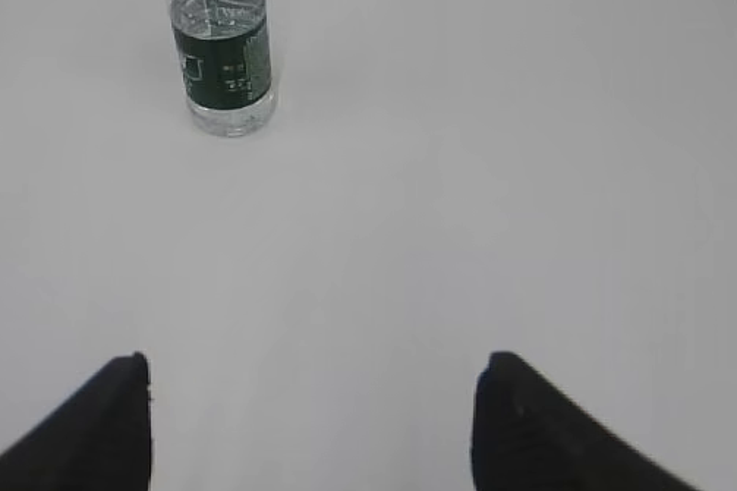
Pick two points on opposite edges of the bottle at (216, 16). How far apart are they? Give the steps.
Actual size: about 5.7 cm
Endpoints: (170, 25), (266, 7)
Size in the image = sqrt((266 - 170)^2 + (25 - 7)^2) = 98 px
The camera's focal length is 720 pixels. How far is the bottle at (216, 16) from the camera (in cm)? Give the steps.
Depth = focal length * actual size / size in the image = 720 * 5.7 / 98 = 41.9 cm
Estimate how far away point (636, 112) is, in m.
0.488
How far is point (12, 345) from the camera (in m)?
0.367
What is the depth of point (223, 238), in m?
0.415
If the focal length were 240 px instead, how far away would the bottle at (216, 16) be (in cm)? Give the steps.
Depth = focal length * actual size / size in the image = 240 * 5.7 / 98 = 14.0 cm
